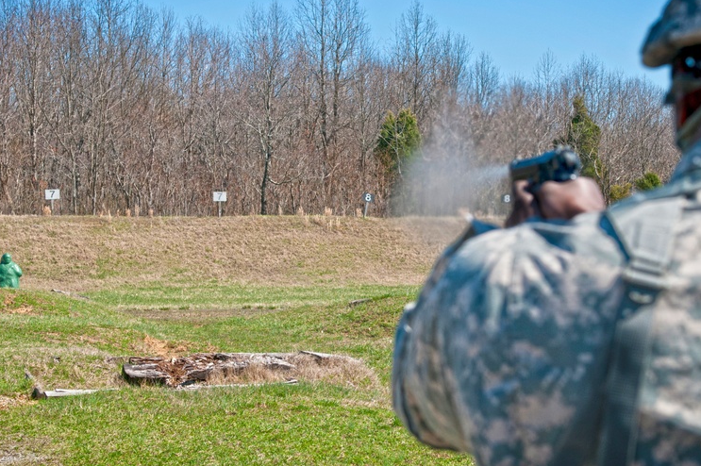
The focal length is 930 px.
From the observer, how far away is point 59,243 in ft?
127

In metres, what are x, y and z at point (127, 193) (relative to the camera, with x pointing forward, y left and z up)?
(54.47, 12.92, 2.27)

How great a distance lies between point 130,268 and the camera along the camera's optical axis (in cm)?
3741

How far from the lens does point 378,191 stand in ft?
186

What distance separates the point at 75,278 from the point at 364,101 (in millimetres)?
31214

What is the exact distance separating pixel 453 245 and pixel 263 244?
132 feet

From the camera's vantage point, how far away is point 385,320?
18678 millimetres

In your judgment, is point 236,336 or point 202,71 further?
point 202,71

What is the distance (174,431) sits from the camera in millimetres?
8888

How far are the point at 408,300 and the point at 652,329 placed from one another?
18.7 metres

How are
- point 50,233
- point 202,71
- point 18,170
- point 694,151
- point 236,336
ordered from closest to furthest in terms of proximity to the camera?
point 694,151
point 236,336
point 50,233
point 18,170
point 202,71

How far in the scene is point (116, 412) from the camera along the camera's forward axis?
9.72 metres

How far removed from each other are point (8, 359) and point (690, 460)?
1256 cm

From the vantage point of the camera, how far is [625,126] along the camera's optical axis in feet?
217

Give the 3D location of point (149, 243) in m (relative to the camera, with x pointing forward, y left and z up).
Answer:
(40.25, 8.61, -0.46)

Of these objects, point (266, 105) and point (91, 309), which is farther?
point (266, 105)

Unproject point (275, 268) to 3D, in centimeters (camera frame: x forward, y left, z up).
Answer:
(3915, 315, -148)

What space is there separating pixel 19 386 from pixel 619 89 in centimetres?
6377

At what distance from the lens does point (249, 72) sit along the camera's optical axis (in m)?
61.7

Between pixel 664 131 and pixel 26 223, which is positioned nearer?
pixel 26 223

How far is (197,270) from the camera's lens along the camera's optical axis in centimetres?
3815

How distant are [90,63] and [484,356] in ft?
197

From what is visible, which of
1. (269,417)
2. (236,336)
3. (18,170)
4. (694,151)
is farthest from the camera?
(18,170)
